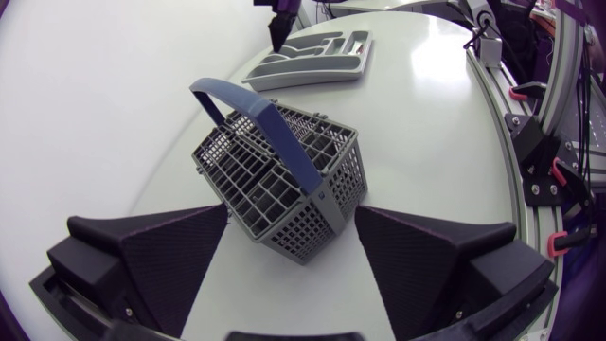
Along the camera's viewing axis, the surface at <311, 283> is 240 mm out.
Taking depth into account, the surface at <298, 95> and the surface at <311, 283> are 434 mm apart.
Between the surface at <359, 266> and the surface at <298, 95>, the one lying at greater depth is the surface at <298, 95>.
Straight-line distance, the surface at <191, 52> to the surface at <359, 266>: 865 mm.
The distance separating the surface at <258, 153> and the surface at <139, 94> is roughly 583 mm.
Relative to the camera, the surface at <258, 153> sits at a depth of 257 mm.
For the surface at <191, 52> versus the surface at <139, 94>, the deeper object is the surface at <191, 52>.
